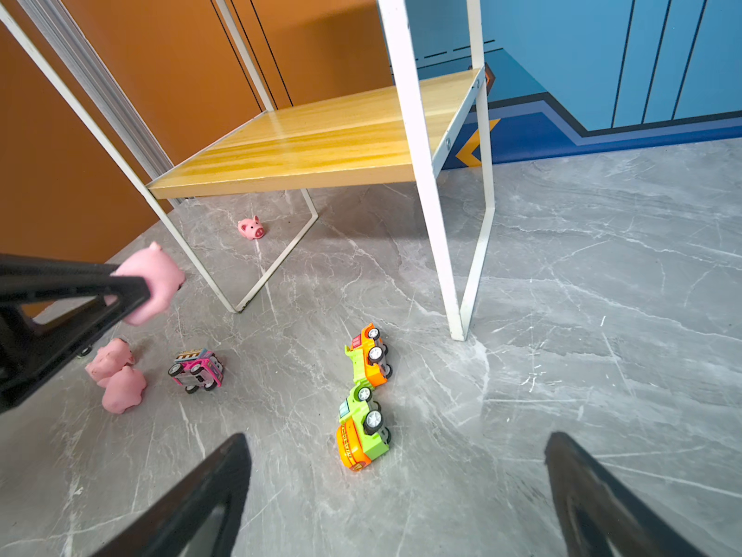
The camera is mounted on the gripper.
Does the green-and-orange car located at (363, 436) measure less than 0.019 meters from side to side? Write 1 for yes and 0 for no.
0
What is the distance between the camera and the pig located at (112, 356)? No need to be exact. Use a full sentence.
The distance between the lens and the pig located at (112, 356) is 0.36 meters.
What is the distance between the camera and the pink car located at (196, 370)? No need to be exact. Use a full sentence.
From where the picture was taken, the pink car located at (196, 370) is about 0.30 meters away.
